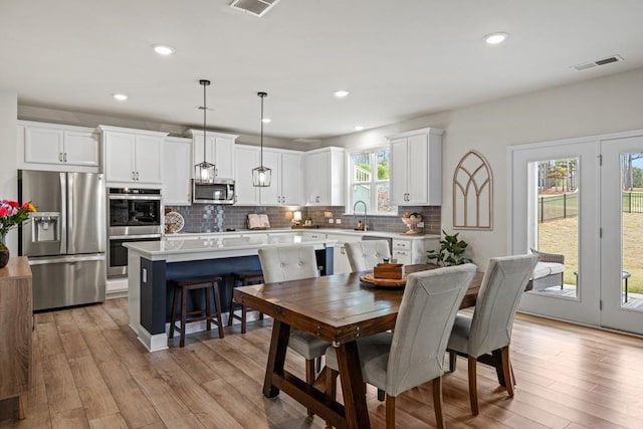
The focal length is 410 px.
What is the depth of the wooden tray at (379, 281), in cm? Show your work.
Endpoints: (359, 278), (405, 284)
Actual size ≈ 31.1 cm
Apparent size = √((405 − 359)² + (284 − 278)²) = 46 px
Distance from the camera = focal length × actual size / apparent size = 410 × 31.1 / 46 = 277.2 cm
